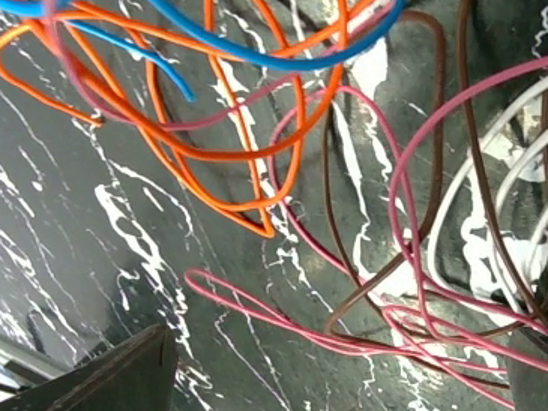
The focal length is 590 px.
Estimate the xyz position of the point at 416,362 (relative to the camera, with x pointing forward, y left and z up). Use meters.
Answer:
(0.188, -0.047, -0.052)

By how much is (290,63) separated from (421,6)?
0.118ft

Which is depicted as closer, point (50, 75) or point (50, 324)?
point (50, 75)

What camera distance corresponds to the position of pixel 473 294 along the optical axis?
0.152 m

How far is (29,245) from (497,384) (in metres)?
0.286

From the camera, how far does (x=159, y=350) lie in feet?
0.449

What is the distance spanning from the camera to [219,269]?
0.765ft

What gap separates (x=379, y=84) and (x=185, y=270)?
0.473 ft

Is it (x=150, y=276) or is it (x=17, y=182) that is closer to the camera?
(x=150, y=276)

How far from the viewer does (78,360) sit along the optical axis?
0.464 metres

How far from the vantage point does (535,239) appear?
129mm

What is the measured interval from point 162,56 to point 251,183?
44mm

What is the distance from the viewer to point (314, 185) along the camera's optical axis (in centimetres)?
16.8

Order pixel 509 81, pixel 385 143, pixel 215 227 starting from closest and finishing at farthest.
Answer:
pixel 509 81
pixel 385 143
pixel 215 227

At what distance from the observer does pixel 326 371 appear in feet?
0.754

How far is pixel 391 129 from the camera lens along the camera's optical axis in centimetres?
13.8

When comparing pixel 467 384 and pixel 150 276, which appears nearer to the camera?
pixel 467 384

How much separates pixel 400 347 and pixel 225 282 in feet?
0.262

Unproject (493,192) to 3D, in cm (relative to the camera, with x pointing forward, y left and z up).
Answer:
(13.0, -5.0, 0.3)

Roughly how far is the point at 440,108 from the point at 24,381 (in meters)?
0.606

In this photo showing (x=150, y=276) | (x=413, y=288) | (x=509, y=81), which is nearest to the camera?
(x=509, y=81)

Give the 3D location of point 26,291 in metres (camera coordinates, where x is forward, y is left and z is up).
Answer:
(0.428, 0.171, -0.061)

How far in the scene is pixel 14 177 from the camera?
30.5 cm
